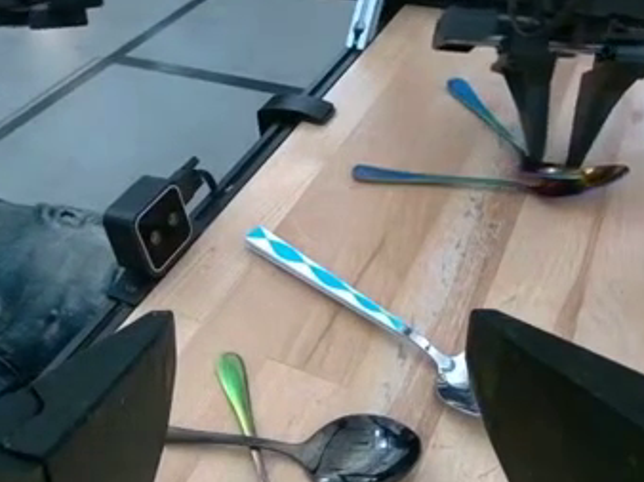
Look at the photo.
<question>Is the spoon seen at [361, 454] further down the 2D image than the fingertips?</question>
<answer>yes</answer>
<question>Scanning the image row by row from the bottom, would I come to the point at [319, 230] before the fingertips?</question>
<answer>no</answer>
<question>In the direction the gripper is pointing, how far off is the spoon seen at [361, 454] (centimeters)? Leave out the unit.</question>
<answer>12.1</answer>
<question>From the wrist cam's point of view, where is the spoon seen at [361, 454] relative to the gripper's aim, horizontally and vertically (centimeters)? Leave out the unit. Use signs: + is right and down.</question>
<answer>(3.4, 13.1)</answer>
